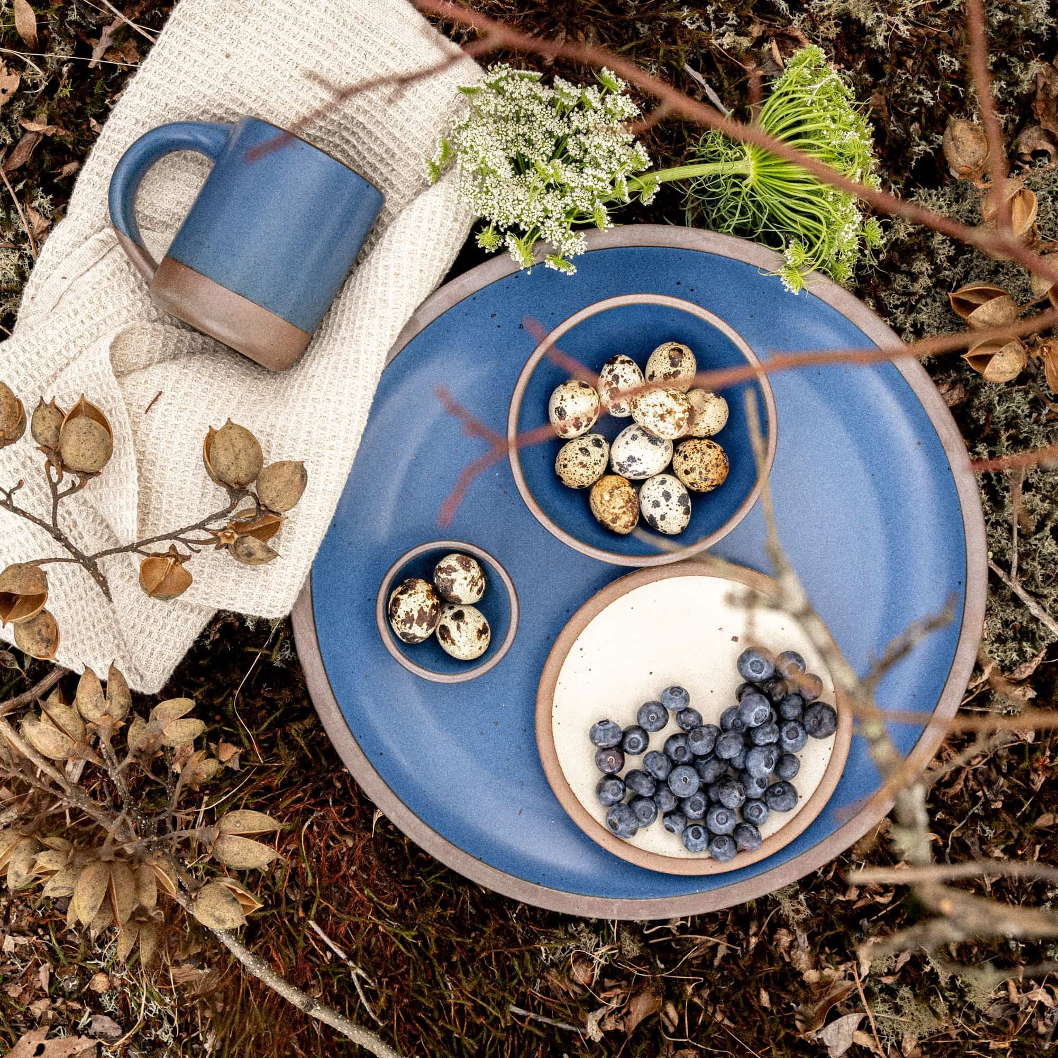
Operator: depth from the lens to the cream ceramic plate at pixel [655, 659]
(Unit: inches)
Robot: 31.2 inches
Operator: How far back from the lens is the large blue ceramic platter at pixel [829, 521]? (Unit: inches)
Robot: 31.4 inches
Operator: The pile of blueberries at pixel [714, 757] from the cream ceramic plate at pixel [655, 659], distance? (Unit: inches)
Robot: 2.6 inches
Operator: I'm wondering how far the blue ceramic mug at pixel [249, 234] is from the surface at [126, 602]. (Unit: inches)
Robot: 8.8 inches
